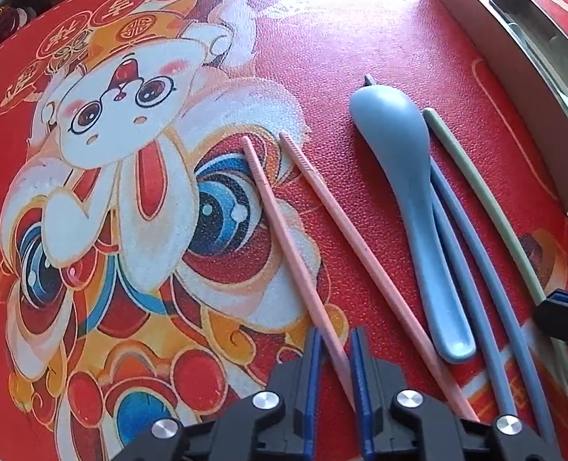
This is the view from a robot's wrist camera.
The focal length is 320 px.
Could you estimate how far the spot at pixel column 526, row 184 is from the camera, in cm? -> 15.1 cm
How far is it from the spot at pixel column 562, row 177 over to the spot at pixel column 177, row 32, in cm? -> 29.2 cm
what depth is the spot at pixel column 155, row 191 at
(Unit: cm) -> 15.9 cm
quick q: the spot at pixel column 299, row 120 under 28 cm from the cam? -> yes
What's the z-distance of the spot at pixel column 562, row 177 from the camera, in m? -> 0.140 m
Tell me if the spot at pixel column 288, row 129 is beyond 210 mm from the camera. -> no
